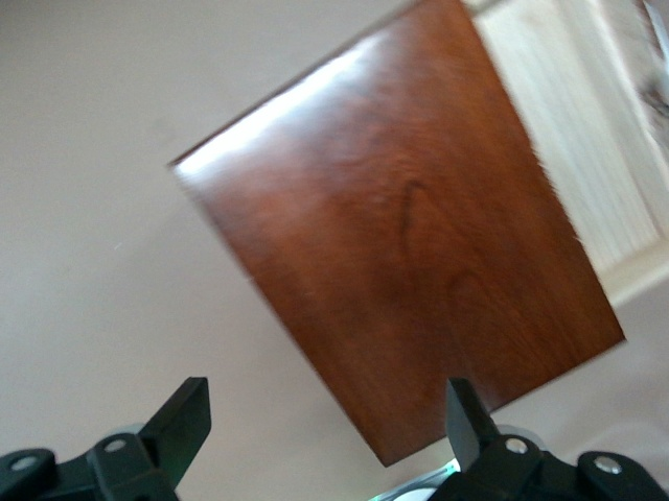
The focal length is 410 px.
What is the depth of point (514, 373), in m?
0.370
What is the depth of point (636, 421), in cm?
62.6
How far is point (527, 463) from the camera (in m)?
0.098
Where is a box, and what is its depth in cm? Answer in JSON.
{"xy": [418, 261], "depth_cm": 34.2}
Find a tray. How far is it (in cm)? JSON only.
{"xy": [585, 146], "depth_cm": 40.4}
